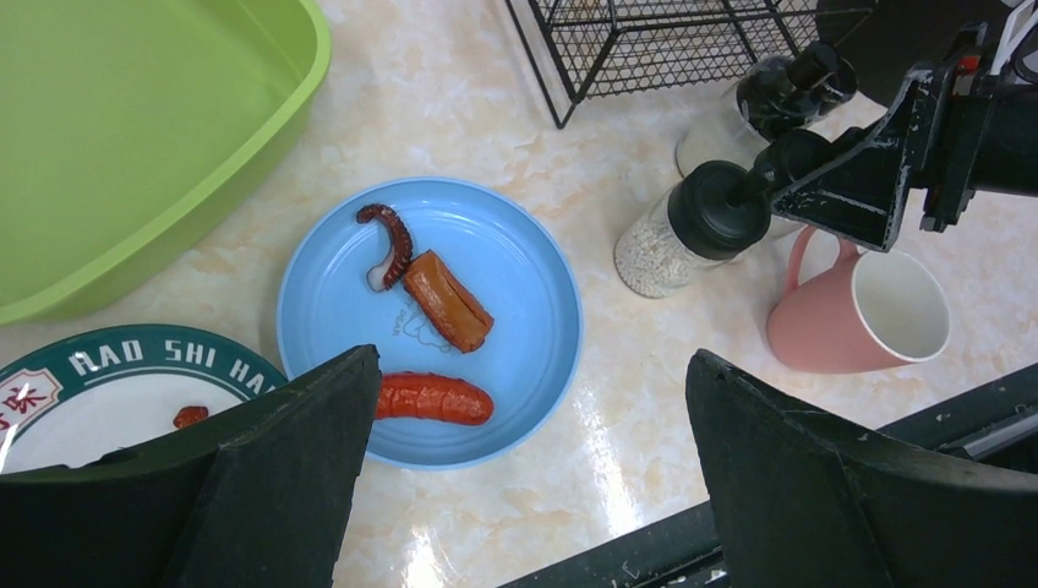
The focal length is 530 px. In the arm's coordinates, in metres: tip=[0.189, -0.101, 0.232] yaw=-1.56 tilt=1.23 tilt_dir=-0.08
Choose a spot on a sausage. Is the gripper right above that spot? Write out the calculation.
Sausage: pixel (433, 397)
Going straight down, the gripper lands at: (447, 431)
Offset right in the image ~ -0.012 m
Offset up in the image ~ 0.019 m
Image right, in the arm's axes = (cos(yaw), sin(yaw)) = (cos(-1.56), sin(-1.56)) = (0.011, -1.000)
Image up, in the arm's axes = (-sin(yaw), cos(yaw)) = (1.000, 0.011)
Move = offset right * image right + offset up * image up = -0.012 * (0.011, -1.000) + 0.019 * (1.000, 0.011) = (0.019, 0.012) m
Goal = tip + move = (0.189, -0.101) + (0.019, 0.012) = (0.208, -0.089) m
Length of the move = sqrt(0.019**2 + 0.012**2) = 0.022 m
Lined up (within 0.02 m)? 0.022 >= 0.02, so no
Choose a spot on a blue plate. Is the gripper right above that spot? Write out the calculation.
Blue plate: pixel (495, 245)
Going straight down, the gripper lands at: (447, 431)
Offset right in the image ~ 0.028 m
Offset up in the image ~ 0.136 m
Image right, in the arm's axes = (cos(yaw), sin(yaw)) = (cos(-1.56), sin(-1.56)) = (0.011, -1.000)
Image up, in the arm's axes = (-sin(yaw), cos(yaw)) = (1.000, 0.011)
Move = offset right * image right + offset up * image up = 0.028 * (0.011, -1.000) + 0.136 * (1.000, 0.011) = (0.136, -0.027) m
Goal = tip + move = (0.189, -0.101) + (0.136, -0.027) = (0.325, -0.128) m
Length of the move = sqrt(0.136**2 + (-0.027)**2) = 0.139 m
Lined up (within 0.02 m)? 0.139 >= 0.02, so no
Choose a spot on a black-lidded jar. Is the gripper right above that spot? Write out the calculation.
Black-lidded jar: pixel (697, 229)
Going straight down, the gripper lands at: (447, 431)
Offset right in the image ~ 0.137 m
Offset up in the image ~ 0.117 m
Image right, in the arm's axes = (cos(yaw), sin(yaw)) = (cos(-1.56), sin(-1.56)) = (0.011, -1.000)
Image up, in the arm's axes = (-sin(yaw), cos(yaw)) = (1.000, 0.011)
Move = offset right * image right + offset up * image up = 0.137 * (0.011, -1.000) + 0.117 * (1.000, 0.011) = (0.119, -0.136) m
Goal = tip + move = (0.189, -0.101) + (0.119, -0.136) = (0.308, -0.237) m
Length of the move = sqrt(0.119**2 + (-0.136)**2) = 0.181 m
Lined up (within 0.02 m)? 0.181 >= 0.02, so no
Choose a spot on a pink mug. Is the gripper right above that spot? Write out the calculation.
Pink mug: pixel (863, 321)
Going straight down, the gripper lands at: (447, 431)
Offset right in the image ~ 0.256 m
Offset up in the image ~ 0.067 m
Image right, in the arm's axes = (cos(yaw), sin(yaw)) = (cos(-1.56), sin(-1.56)) = (0.011, -1.000)
Image up, in the arm's axes = (-sin(yaw), cos(yaw)) = (1.000, 0.011)
Move = offset right * image right + offset up * image up = 0.256 * (0.011, -1.000) + 0.067 * (1.000, 0.011) = (0.070, -0.255) m
Goal = tip + move = (0.189, -0.101) + (0.070, -0.255) = (0.259, -0.356) m
Length of the move = sqrt(0.070**2 + (-0.255)**2) = 0.264 m
Lined up (within 0.02 m)? 0.264 >= 0.02, so no
